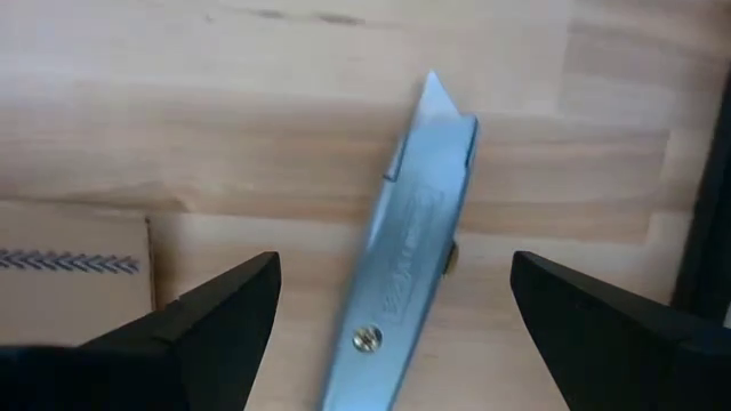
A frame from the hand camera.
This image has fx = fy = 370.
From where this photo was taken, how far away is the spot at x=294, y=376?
5.5 inches.
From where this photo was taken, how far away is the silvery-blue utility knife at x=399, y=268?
4.9 inches.
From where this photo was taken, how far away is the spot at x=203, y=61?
4.8 inches.
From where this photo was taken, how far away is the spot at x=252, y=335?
3.3 inches.
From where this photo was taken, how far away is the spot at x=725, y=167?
5.1 inches.
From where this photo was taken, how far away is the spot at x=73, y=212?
5.0 inches.
